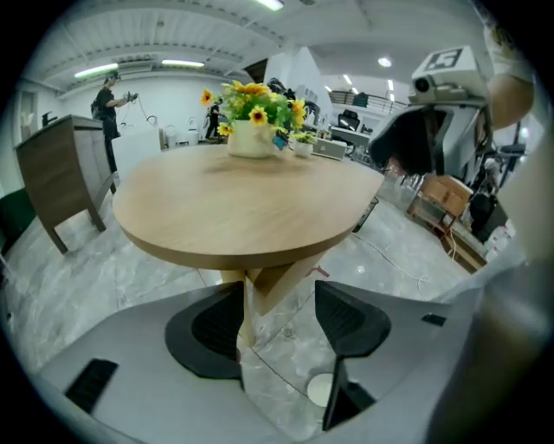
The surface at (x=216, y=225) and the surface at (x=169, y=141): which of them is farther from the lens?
The surface at (x=169, y=141).
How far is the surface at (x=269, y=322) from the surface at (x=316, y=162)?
53.2 cm.
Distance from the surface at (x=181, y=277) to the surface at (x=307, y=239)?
60.2 cm.
